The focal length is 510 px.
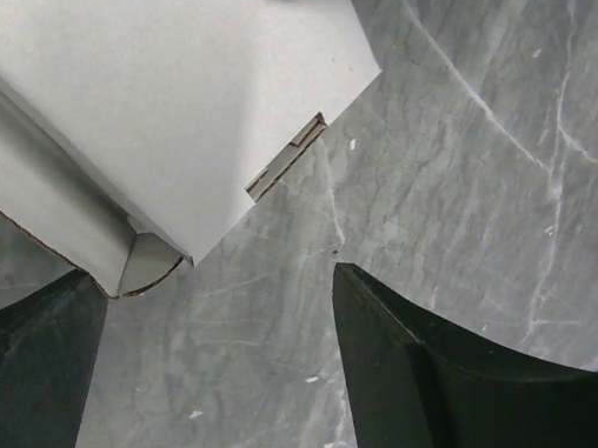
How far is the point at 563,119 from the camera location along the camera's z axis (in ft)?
0.942

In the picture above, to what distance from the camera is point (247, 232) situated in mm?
190

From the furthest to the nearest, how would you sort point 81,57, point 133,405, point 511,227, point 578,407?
point 511,227 → point 133,405 → point 81,57 → point 578,407

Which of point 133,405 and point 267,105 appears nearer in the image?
point 267,105

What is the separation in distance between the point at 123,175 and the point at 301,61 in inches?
2.12

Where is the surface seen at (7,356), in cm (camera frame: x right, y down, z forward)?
(-4.9, 2.3, 8.2)

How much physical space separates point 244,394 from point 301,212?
9.6 cm

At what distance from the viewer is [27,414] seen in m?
0.090

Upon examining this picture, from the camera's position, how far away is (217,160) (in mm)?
128

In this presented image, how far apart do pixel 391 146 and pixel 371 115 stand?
0.021m

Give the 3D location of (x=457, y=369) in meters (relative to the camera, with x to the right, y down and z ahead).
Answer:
(0.021, 0.020, 0.072)

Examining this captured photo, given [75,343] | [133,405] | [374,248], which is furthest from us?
[374,248]

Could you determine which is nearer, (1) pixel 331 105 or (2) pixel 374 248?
(1) pixel 331 105

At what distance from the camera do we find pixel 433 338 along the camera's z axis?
0.299 ft

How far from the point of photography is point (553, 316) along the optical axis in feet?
1.421

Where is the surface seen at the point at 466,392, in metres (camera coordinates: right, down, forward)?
(0.021, 0.021, 0.067)

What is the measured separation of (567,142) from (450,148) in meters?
0.105

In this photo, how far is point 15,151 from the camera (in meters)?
0.108

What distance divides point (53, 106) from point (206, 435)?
185 millimetres

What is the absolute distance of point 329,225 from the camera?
0.215 metres

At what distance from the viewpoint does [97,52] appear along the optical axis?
99 mm

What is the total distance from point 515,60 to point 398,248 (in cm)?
9.9

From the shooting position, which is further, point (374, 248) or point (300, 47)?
point (374, 248)
